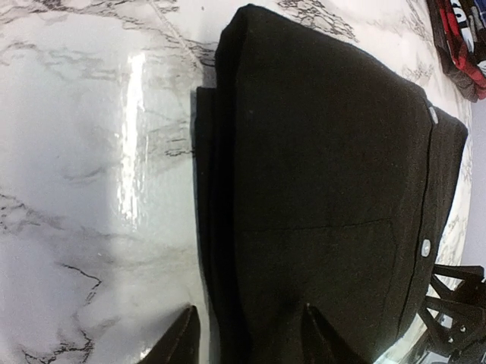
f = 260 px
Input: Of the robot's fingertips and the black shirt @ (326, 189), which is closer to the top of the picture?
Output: The black shirt @ (326, 189) is closer to the top edge than the robot's fingertips.
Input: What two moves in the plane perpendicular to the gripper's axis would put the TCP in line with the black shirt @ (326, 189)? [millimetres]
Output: It's 35 millimetres to the right and 38 millimetres up in the gripper's frame.
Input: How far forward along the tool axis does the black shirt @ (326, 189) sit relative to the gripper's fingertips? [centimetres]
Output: That'd be 4.2 centimetres.
